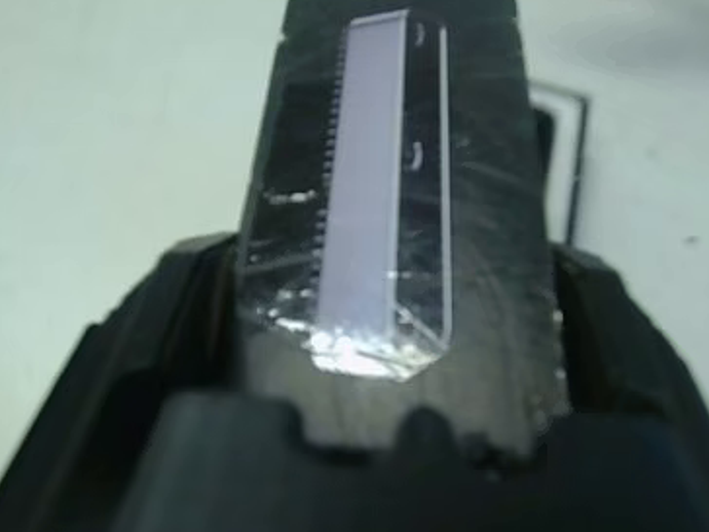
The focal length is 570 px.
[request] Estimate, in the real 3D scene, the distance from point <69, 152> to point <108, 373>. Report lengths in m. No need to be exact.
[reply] about 0.17 metres
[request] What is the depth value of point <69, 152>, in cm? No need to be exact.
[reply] about 22 centimetres
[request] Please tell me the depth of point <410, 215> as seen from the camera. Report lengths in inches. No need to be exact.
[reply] about 4 inches
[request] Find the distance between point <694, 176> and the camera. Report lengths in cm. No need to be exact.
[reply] about 22 centimetres
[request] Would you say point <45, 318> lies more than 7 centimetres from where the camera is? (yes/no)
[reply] yes
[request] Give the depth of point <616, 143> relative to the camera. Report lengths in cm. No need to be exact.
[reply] about 24 centimetres
